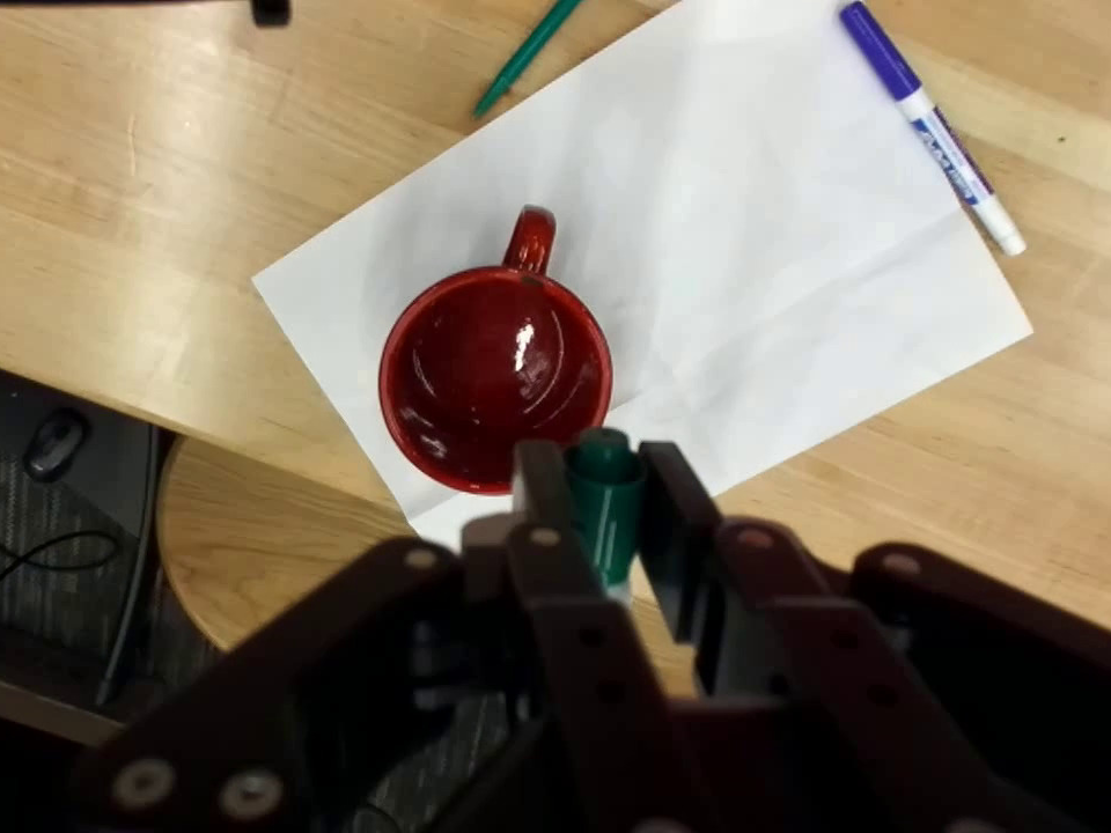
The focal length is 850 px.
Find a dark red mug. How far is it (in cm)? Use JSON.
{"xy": [498, 365], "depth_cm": 38.9}
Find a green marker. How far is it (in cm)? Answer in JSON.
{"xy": [606, 514], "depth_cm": 15.6}
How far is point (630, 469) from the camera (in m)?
0.162
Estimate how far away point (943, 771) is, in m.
0.076
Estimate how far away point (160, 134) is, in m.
0.384
